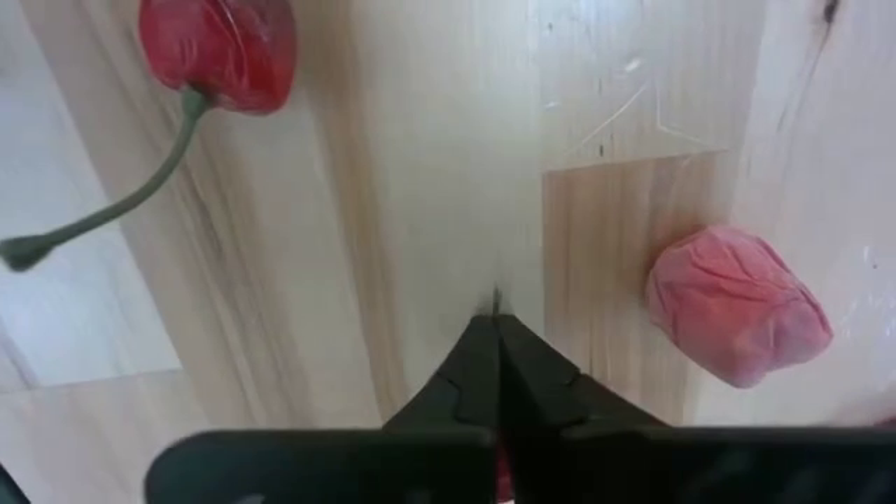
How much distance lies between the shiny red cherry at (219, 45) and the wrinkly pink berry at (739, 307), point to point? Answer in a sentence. The vector from the shiny red cherry at (219, 45) to the wrinkly pink berry at (739, 307) has a length of 9.4 centimetres.
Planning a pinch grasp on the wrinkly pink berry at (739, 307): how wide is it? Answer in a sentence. The real width of the wrinkly pink berry at (739, 307) is roughly 3.0 centimetres.
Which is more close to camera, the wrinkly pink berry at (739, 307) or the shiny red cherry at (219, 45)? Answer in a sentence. Of the wrinkly pink berry at (739, 307) and the shiny red cherry at (219, 45), the shallower in depth is the shiny red cherry.
